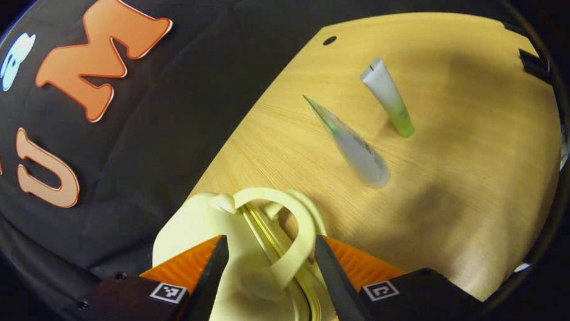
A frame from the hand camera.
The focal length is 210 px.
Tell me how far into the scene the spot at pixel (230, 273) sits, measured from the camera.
0.133 metres, roughly.
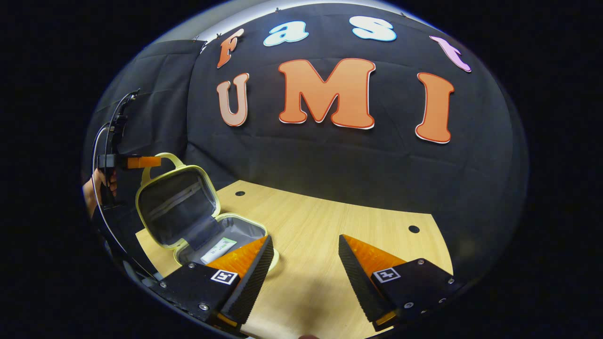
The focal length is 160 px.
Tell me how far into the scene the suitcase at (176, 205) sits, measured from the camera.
0.325 metres, roughly.
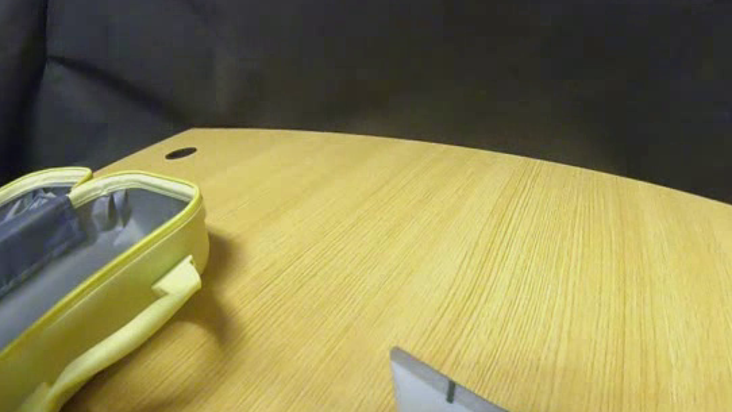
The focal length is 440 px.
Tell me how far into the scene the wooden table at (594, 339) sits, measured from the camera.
0.255 metres, roughly.
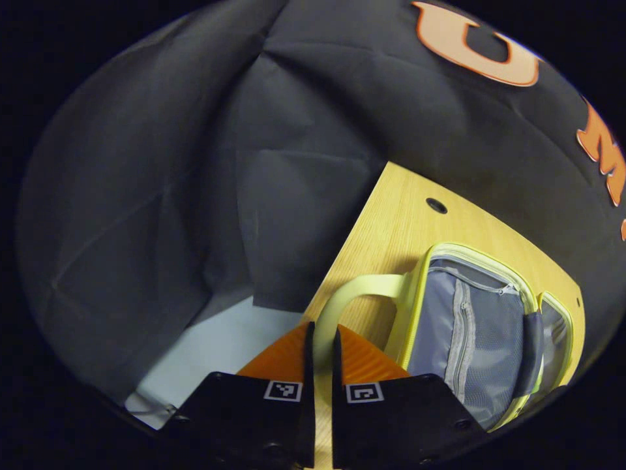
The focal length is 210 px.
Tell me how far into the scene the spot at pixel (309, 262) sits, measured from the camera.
0.743 metres, roughly.
